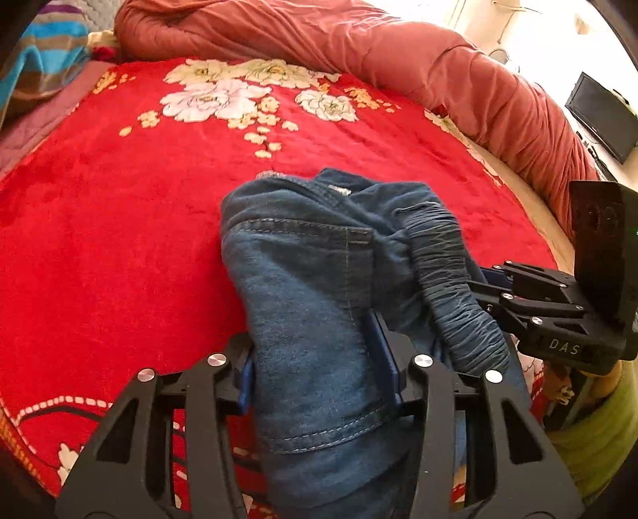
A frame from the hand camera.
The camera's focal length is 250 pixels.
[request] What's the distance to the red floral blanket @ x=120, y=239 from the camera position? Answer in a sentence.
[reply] The camera sees the red floral blanket @ x=120, y=239 at a depth of 13.1 centimetres.
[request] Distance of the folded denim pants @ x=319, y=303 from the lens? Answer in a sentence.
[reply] Along the camera's viewing axis, the folded denim pants @ x=319, y=303 is 10.6 centimetres out.
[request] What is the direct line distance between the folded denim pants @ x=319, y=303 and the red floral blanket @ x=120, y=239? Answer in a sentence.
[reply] The vector from the folded denim pants @ x=319, y=303 to the red floral blanket @ x=120, y=239 has a length of 14.6 centimetres.
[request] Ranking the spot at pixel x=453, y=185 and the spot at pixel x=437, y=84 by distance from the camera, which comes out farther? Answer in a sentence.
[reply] Between the spot at pixel x=453, y=185 and the spot at pixel x=437, y=84, the greater distance from the camera belongs to the spot at pixel x=437, y=84.
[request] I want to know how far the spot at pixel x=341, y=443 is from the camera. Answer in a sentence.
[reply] The distance from the camera to the spot at pixel x=341, y=443 is 7.3 centimetres.
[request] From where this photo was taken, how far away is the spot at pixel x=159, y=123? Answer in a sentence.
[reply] The depth of the spot at pixel x=159, y=123 is 21.5 centimetres.
